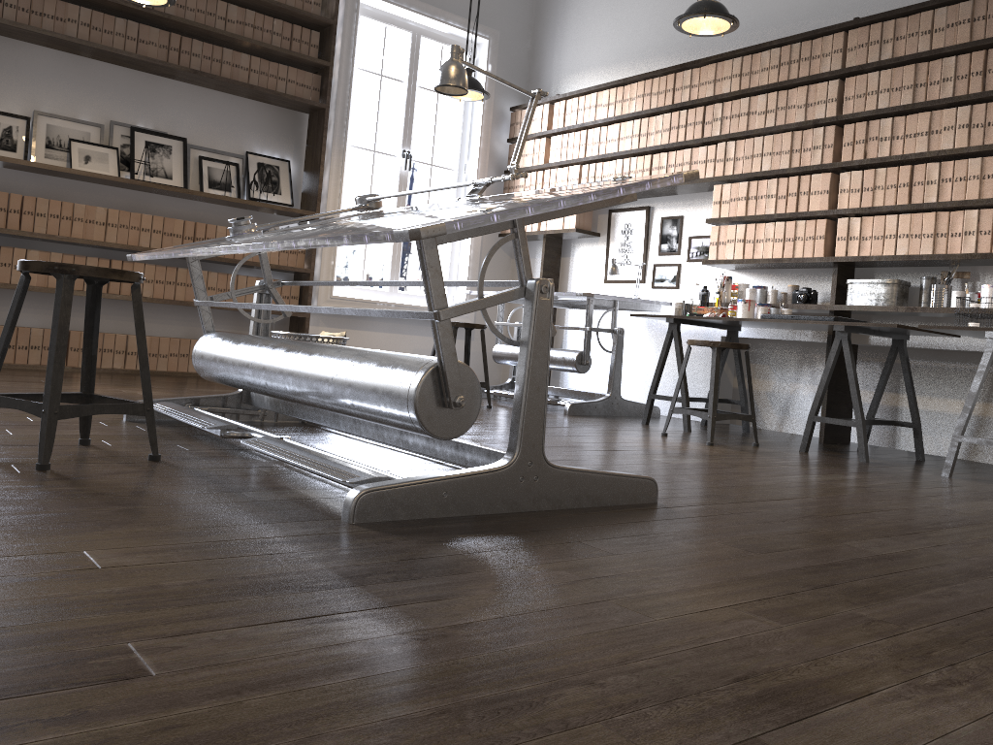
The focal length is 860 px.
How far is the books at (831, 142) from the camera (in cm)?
505.5
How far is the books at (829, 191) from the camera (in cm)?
504.3
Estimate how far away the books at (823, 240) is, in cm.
504.3
